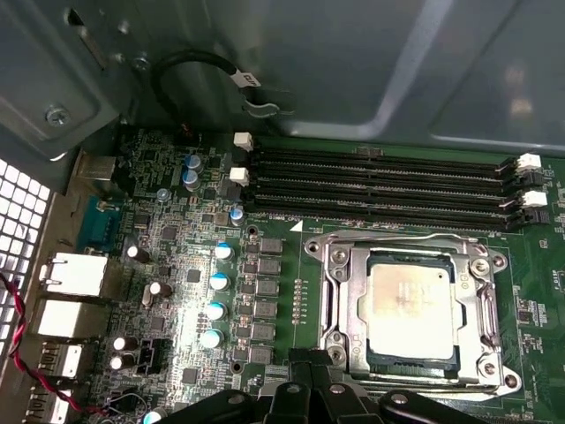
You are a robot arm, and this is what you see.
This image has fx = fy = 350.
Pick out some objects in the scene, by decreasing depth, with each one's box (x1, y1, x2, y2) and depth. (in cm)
black RAM slot: [254, 149, 500, 178]; 19.0 cm
black RAM slot: [254, 185, 502, 214]; 18.5 cm
blue-topped capacitor: [185, 155, 203, 174]; 18.5 cm
black RAM slot: [245, 199, 506, 231]; 18.3 cm
blue-topped capacitor: [182, 170, 200, 192]; 18.2 cm
green motherboard: [91, 128, 565, 423]; 17.8 cm
blue-topped capacitor: [230, 207, 245, 226]; 17.6 cm
metal screw: [330, 249, 347, 264]; 17.3 cm
metal screw: [471, 259, 490, 276]; 17.1 cm
blue-topped capacitor: [215, 242, 234, 261]; 17.0 cm
blue-topped capacitor: [209, 273, 230, 292]; 16.6 cm
blue-topped capacitor: [205, 301, 227, 321]; 16.2 cm
metal screw: [132, 56, 151, 72]; 15.0 cm
metal screw: [117, 20, 130, 34]; 13.3 cm
metal screw: [45, 106, 71, 127]; 12.6 cm
metal screw: [329, 384, 345, 394]; 10.7 cm
metal screw: [391, 393, 408, 405]; 10.0 cm

